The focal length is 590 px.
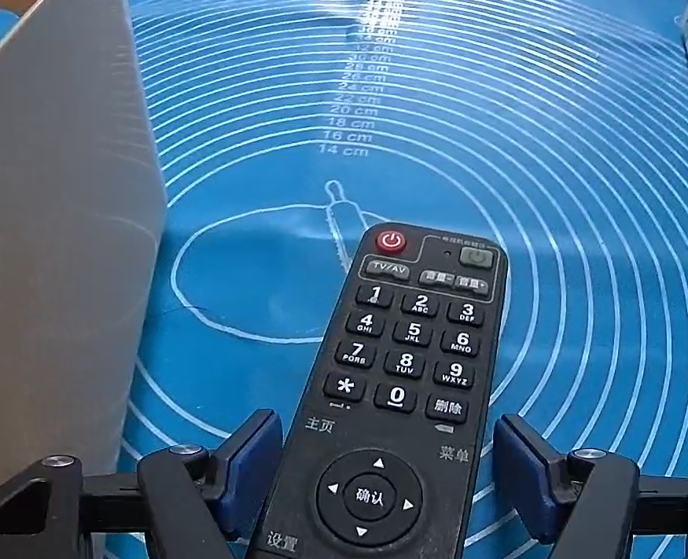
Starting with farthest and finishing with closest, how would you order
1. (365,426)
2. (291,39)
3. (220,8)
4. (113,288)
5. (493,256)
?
(220,8) → (291,39) → (493,256) → (113,288) → (365,426)

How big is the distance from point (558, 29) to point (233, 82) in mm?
192

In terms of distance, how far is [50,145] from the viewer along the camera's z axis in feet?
0.343

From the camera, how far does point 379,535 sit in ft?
0.361

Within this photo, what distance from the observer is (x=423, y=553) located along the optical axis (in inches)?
4.25

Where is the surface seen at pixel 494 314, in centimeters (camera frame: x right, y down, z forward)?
(4.2, 1.0, 16.3)

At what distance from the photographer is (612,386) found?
0.559 feet

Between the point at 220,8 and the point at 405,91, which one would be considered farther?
the point at 220,8

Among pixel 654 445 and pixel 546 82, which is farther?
pixel 546 82

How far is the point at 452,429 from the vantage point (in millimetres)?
127

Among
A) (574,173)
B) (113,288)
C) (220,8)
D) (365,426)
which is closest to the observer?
(365,426)

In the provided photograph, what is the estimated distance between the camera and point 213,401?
0.577 feet

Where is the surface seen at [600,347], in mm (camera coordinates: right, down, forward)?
(84, 22, 180)

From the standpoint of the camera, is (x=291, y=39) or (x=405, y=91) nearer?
(x=405, y=91)

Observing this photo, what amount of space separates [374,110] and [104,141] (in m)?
0.157

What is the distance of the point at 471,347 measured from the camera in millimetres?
142

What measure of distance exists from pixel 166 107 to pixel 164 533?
24.5 centimetres

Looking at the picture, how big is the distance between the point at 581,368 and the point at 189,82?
23.4 cm

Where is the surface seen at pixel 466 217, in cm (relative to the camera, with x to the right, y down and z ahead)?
(4.6, -2.4, 21.9)

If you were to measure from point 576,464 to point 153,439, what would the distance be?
12.5 centimetres

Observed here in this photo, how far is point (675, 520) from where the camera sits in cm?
8.0

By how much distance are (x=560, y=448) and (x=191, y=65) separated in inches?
10.35

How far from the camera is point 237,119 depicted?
0.870 feet
